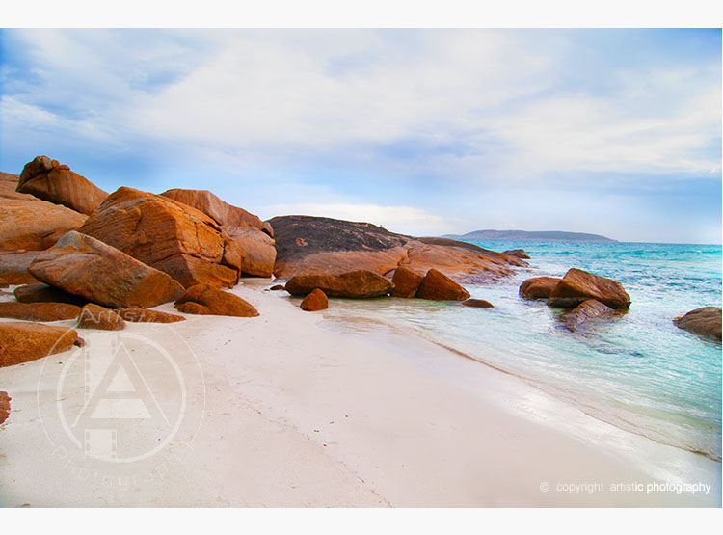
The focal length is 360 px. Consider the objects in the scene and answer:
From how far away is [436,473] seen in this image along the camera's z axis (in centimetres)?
202

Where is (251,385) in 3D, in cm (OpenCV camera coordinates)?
(-92, 98, 300)

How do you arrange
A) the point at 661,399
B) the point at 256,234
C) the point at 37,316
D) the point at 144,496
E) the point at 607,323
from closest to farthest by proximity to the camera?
the point at 144,496 → the point at 661,399 → the point at 37,316 → the point at 607,323 → the point at 256,234

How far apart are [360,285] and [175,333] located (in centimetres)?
477

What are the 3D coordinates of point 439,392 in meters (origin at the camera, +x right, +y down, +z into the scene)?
(0.68, 1.10, 3.16)

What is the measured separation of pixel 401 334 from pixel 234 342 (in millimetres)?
2324

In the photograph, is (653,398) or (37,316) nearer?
(653,398)

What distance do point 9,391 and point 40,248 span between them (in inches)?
266

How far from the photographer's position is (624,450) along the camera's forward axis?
2.56m

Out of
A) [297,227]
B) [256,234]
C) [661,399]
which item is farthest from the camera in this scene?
[297,227]

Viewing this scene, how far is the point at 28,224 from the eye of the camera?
7734mm

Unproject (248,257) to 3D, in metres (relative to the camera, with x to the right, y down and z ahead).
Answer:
(-3.29, -0.28, 10.49)

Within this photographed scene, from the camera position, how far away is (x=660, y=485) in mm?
2186

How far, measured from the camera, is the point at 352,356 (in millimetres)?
4008

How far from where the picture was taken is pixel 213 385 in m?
2.93

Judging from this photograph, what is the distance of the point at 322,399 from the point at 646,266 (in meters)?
27.0

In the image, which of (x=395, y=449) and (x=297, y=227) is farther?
(x=297, y=227)

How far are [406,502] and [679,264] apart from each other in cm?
3149

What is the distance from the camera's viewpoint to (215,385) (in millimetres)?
2934

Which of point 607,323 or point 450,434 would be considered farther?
point 607,323

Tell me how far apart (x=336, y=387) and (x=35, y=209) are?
9125 mm

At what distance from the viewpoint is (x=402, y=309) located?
24.7ft

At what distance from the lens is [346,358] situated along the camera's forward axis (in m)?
3.92
